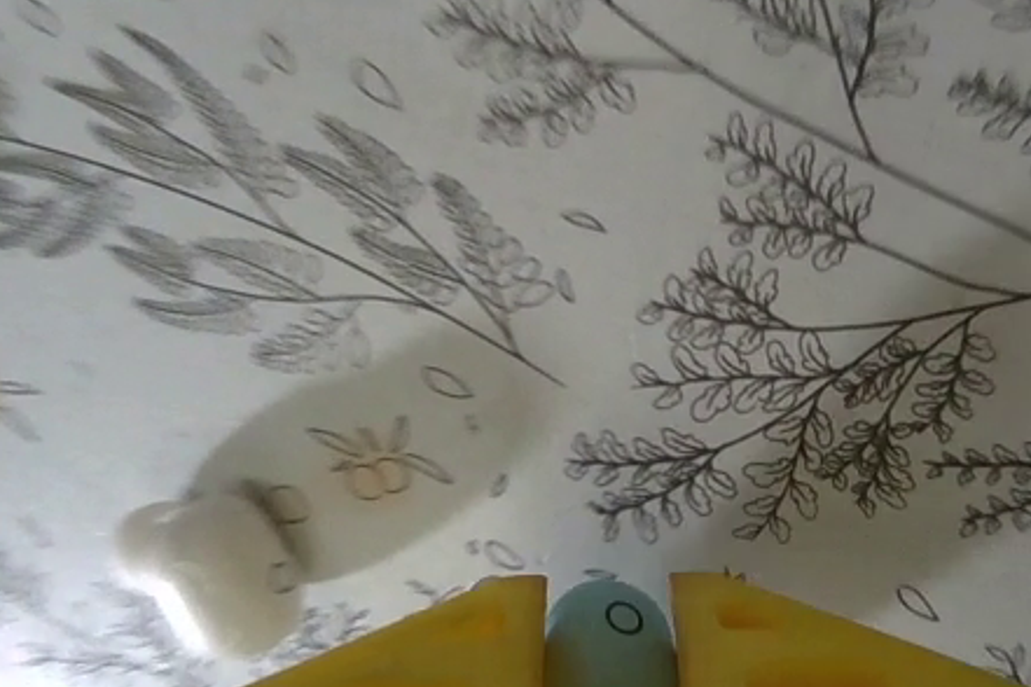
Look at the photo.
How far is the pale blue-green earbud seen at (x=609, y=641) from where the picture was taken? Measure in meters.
Looks like 0.089 m.
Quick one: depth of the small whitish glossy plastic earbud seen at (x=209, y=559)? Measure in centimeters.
It's roughly 11.4 cm from the lens.
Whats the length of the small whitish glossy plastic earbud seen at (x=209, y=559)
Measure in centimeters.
Approximately 2.4 cm.
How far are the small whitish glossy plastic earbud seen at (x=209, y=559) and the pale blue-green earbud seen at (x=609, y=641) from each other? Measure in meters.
Straight line: 0.056 m.
